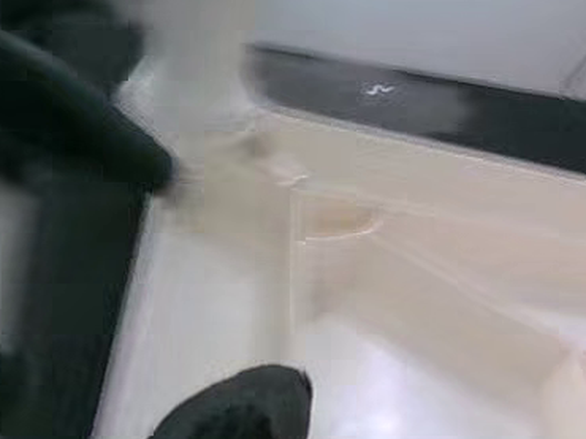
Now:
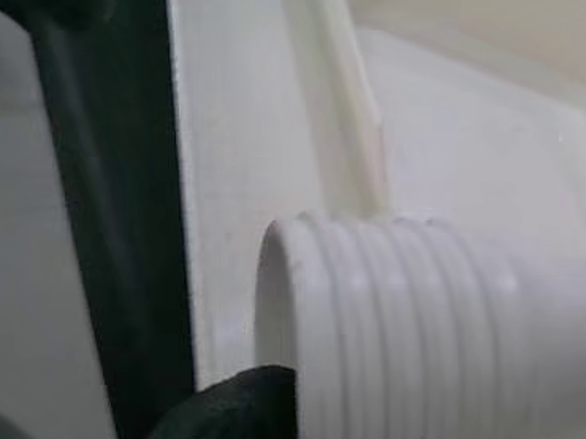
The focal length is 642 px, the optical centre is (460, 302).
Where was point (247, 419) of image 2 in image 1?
on the gripper
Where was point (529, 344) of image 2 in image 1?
out of view
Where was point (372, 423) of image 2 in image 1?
out of view
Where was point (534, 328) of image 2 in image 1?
out of view
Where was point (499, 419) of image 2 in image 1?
out of view
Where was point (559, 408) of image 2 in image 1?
out of view
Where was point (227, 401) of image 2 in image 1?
on the gripper
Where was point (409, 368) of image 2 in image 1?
out of view
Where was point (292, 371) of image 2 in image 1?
on the gripper
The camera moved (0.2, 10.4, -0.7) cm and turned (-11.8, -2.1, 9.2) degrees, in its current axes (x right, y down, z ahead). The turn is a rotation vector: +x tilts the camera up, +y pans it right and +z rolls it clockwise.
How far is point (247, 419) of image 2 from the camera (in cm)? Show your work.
Same point in image 1: it moves with the camera, so can't triangulate
Depth by eye ≈ 7.6 cm
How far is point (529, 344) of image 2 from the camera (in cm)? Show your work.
Same point in image 1: out of view, so can't triangulate
Depth by eye ≈ 9.7 cm
